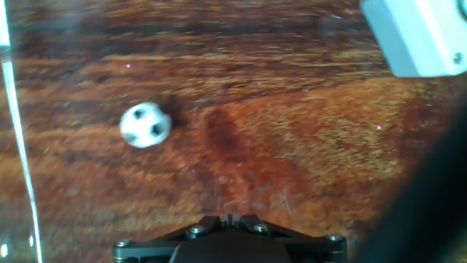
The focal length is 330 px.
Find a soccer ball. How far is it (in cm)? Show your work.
Position in the image: (144, 123)
Edges: (120, 131), (170, 118)
Size in pixels = sqrt((170 - 120)^2 + (131 - 118)^2) = 52 px
Physical size ≈ 3.9 cm
Distance from the camera = focal length * physical size / size in pixels = 330 * 3.9 / 52 = 24.8 cm
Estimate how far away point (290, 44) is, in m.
0.281
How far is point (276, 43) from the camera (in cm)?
28.1
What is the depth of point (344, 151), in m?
0.296
